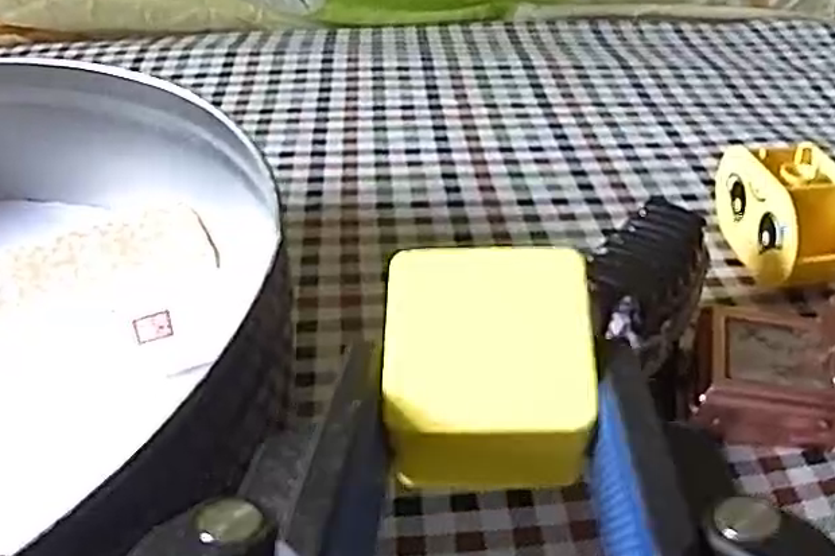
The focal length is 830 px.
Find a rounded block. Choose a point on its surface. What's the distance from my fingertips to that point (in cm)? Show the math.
Where the fingertips would meet: pixel (485, 371), depth ≈ 13.1 cm
Rounded block: pixel (489, 362), depth ≈ 10.9 cm
Ahead = object depth - fingertip depth = 10.9 - 13.1 = -2.2 cm
Right of the fingertips ≈ 0.1 cm
Down from the fingertips ≈ -0.7 cm
Total distance = sqrt(ahead^2 + right^2 + down^2) = sqrt((-2.2)^2 + 0.1^2 + (-0.7)^2) = 2.3 cm
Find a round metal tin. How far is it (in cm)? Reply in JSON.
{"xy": [186, 111], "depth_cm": 24.2}
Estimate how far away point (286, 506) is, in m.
0.082
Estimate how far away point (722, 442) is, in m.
0.211
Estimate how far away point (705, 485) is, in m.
0.087
